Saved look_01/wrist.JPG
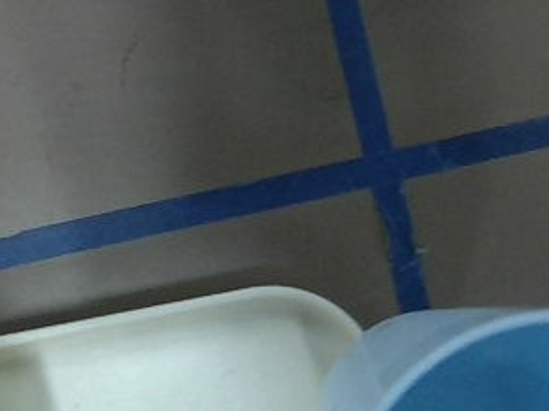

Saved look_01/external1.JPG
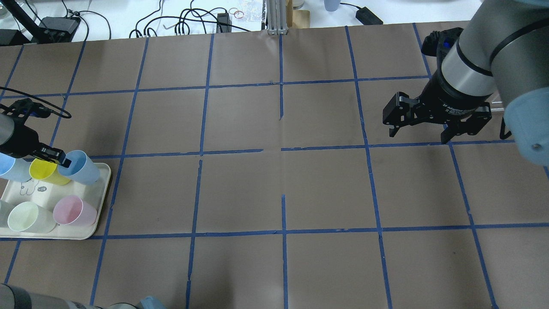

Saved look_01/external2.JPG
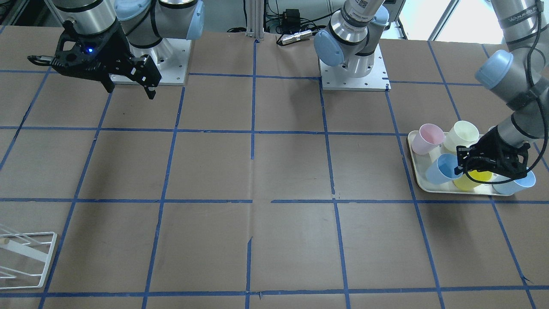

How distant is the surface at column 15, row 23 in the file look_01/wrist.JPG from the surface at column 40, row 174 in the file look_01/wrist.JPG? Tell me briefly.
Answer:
Approximately 4.6cm.
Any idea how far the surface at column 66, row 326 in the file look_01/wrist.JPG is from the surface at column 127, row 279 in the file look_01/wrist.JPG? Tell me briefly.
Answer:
The distance is about 2.3cm.
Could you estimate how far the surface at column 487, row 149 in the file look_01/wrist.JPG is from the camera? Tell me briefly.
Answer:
Maybe 28.2cm.
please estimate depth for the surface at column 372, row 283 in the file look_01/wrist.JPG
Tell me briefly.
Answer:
28.1cm, roughly.
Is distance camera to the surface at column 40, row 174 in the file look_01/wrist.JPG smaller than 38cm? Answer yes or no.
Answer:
yes
